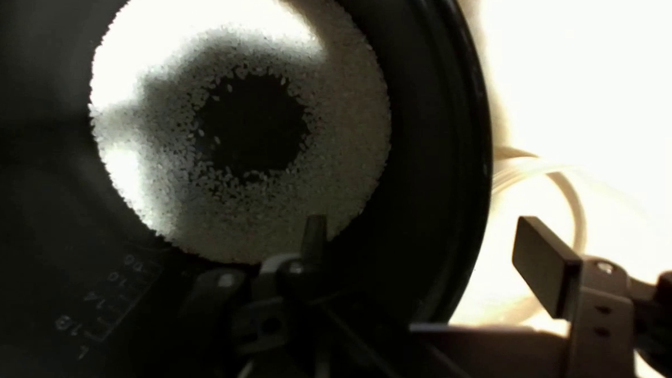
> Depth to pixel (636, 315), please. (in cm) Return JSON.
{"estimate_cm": 10.9}
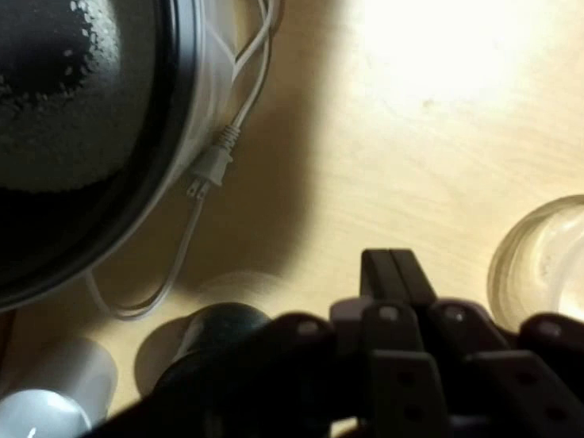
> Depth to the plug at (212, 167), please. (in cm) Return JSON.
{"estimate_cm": 44.6}
